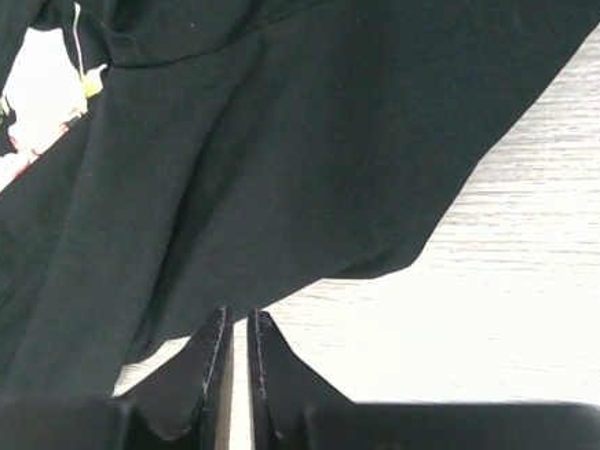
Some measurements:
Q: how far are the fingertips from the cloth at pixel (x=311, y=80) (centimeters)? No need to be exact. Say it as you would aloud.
nine centimetres
